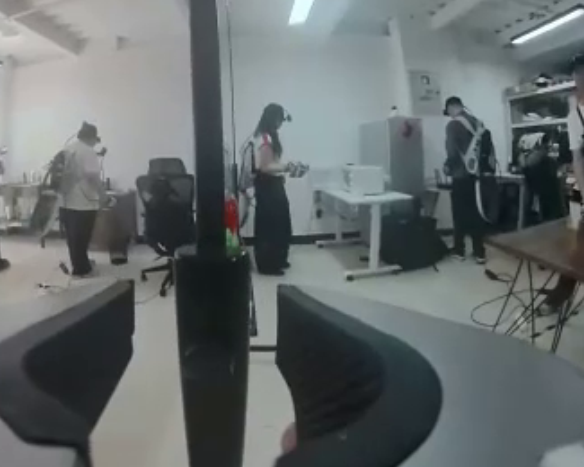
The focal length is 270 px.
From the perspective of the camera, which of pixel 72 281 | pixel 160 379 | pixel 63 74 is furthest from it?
pixel 63 74

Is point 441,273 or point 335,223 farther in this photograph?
point 335,223

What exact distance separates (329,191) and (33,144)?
3.941 metres

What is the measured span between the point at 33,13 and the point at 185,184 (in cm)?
256.7

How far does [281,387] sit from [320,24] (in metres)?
3.601

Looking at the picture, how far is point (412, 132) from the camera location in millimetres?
2852

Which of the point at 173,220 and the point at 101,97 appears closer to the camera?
the point at 173,220

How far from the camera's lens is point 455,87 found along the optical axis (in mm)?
3149

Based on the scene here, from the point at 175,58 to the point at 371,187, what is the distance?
8.798 ft

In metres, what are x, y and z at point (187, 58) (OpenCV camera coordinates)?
(-1.178, -2.094, 2.642)

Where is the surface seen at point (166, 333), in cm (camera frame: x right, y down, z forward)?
(-77.4, 69.6, 169.3)

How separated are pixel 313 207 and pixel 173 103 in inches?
83.94

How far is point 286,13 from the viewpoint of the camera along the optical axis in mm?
2494

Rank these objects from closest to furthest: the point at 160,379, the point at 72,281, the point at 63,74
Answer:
the point at 160,379
the point at 72,281
the point at 63,74

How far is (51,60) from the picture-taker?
2.208 metres

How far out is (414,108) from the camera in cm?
310.6

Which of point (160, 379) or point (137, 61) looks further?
point (137, 61)

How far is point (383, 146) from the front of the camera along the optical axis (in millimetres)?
2859

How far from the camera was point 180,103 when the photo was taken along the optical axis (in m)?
2.780

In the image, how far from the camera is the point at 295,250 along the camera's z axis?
3.247 meters

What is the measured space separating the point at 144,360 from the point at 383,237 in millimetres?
2337

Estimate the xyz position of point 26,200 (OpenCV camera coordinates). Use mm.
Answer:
(-3453, -202, 2512)

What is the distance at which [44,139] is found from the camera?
2502 millimetres
